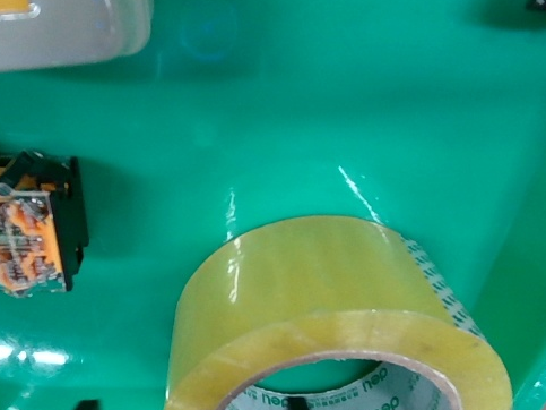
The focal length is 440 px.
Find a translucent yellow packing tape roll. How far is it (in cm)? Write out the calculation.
Position in the image: (304, 290)
Endpoints: (169, 390), (475, 327)
Apparent span = sqrt((475 - 169)^2 + (390 - 327)^2) = 312 px
True span: about 8.8 cm
Depth = focal length * true span / apparent span = 440 * 8.8 / 312 = 12.4 cm
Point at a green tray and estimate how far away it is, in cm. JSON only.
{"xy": [413, 103], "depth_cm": 12.9}
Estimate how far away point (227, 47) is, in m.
0.119
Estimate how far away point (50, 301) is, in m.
0.169
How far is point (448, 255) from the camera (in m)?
0.160
